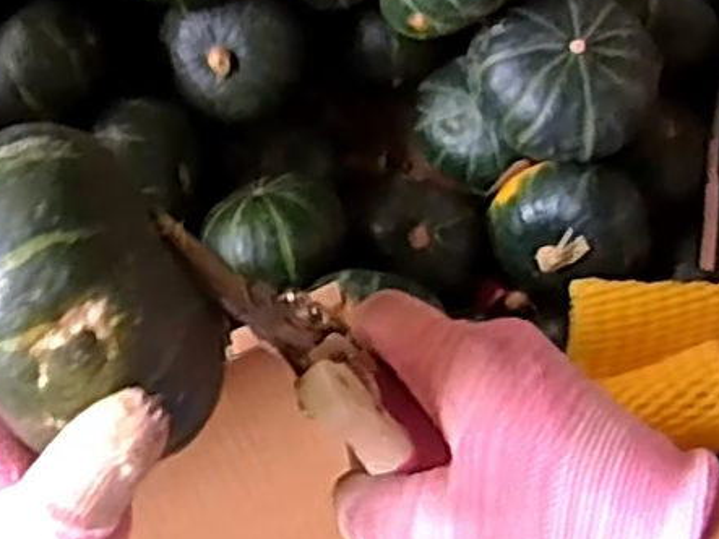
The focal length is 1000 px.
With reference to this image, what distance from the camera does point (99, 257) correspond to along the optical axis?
231 millimetres

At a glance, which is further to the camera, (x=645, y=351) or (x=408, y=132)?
(x=408, y=132)

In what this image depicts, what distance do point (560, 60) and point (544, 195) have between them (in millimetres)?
72

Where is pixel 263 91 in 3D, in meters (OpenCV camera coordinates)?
(-0.052, -0.096, 0.538)

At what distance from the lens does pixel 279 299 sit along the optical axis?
30.6 cm

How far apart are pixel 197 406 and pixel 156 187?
0.27 meters

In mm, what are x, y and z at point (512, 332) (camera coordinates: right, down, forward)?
(46, 19, 331)

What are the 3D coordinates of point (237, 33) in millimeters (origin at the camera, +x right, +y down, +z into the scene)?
(-64, -126, 526)

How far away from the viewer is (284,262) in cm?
50.5

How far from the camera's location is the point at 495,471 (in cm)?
30.5

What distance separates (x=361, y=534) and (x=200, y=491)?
0.17 meters

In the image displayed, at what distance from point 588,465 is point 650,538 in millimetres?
24

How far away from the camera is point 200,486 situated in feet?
1.52

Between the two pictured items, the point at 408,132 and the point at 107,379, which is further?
the point at 408,132

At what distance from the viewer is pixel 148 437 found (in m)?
0.23

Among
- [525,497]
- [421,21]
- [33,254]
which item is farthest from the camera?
[421,21]

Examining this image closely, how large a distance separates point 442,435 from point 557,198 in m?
0.26

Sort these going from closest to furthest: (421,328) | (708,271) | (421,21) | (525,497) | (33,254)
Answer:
1. (33,254)
2. (525,497)
3. (421,328)
4. (421,21)
5. (708,271)

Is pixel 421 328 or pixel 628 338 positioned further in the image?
pixel 628 338

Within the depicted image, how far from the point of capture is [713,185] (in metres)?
0.60

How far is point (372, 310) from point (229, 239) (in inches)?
6.56

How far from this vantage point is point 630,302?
0.54 meters

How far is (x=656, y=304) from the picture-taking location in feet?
1.80
